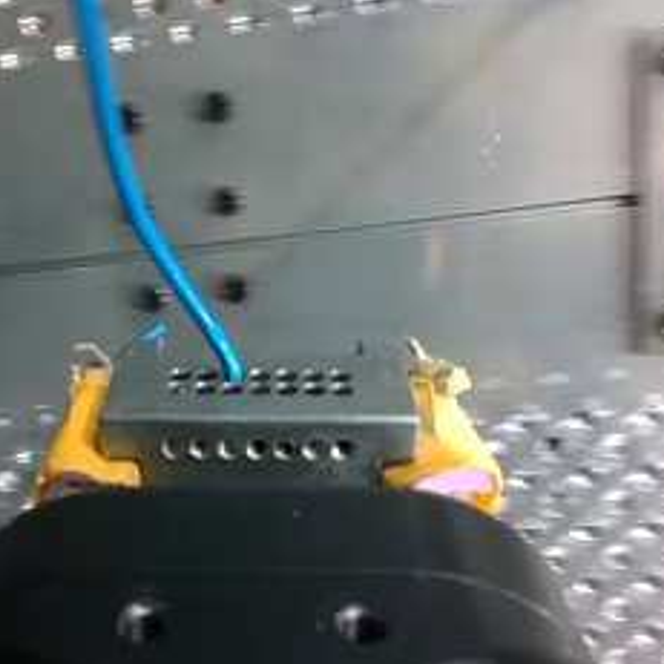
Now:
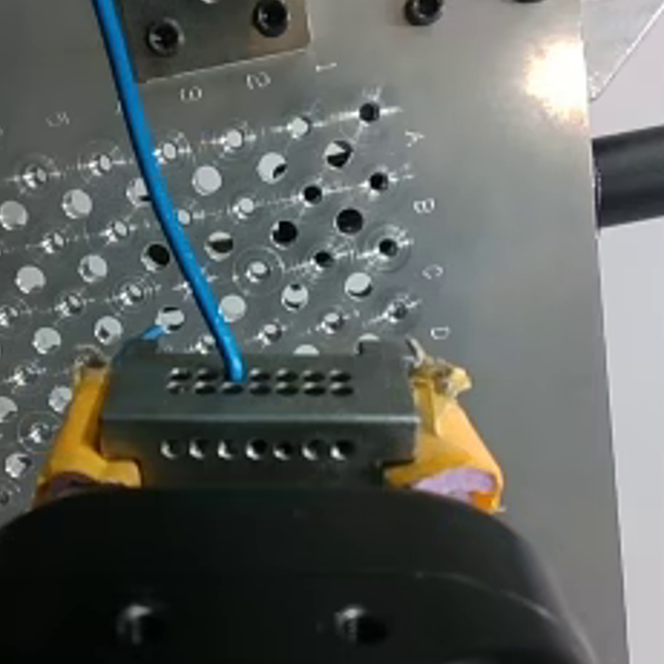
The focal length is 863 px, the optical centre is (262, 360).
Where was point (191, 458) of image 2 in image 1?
moved
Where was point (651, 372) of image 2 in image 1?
out of view
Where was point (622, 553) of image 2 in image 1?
out of view
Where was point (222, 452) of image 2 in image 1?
moved
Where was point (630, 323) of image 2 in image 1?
out of view
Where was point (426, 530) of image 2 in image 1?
on the gripper
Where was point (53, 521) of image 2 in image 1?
on the gripper
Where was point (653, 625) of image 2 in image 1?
out of view
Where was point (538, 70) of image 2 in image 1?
out of view
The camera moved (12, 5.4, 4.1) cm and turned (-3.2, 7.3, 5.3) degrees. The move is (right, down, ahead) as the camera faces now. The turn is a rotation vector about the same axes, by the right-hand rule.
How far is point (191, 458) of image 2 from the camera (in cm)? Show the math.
Same point in image 1: it moved, so can't triangulate
Depth: about 12.1 cm
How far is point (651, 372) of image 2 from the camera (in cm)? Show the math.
Same point in image 1: out of view, so can't triangulate
Depth: about 31.5 cm
